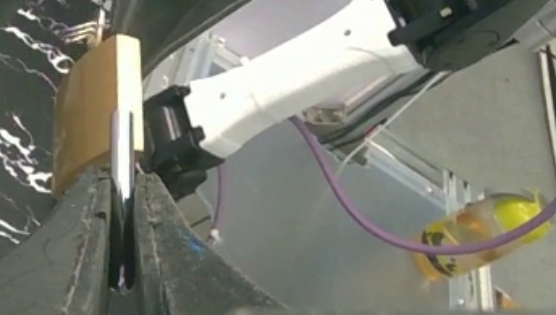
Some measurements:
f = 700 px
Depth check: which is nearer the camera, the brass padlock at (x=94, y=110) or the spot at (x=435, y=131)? brass padlock at (x=94, y=110)
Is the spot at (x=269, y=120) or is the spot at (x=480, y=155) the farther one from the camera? spot at (x=480, y=155)
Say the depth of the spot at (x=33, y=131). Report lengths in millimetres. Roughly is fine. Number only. 695
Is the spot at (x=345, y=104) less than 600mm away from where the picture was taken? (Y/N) N
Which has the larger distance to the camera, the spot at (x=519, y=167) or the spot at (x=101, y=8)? spot at (x=519, y=167)
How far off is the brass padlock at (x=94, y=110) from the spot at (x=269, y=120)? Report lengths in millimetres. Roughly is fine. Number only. 462
